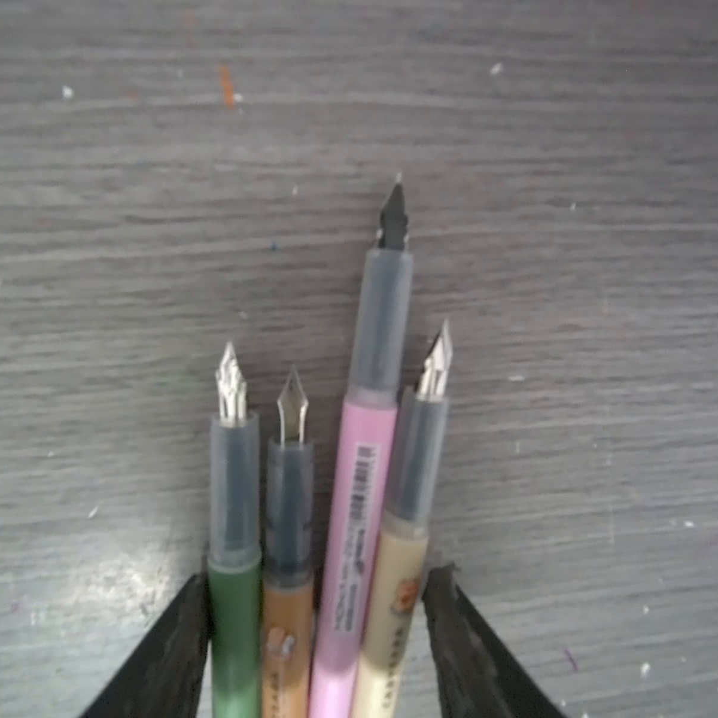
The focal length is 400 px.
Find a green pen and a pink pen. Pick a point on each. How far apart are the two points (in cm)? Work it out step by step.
Green pen: at (234, 435), depth ≈ 7.9 cm
Pink pen: at (386, 288), depth ≈ 7.7 cm
Difference across the image ≈ 4.0 cm
Depth difference = 7.9 - 7.7 = 0.2 cm
Total distance = √(difference across the image² + depth difference²) = √(4.0² + 0.2²) = 4.0 cm
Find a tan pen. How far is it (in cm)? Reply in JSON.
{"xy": [402, 547], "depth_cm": 8.5}
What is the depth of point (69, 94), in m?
0.080
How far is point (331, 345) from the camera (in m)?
0.092
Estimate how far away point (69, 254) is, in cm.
8.4
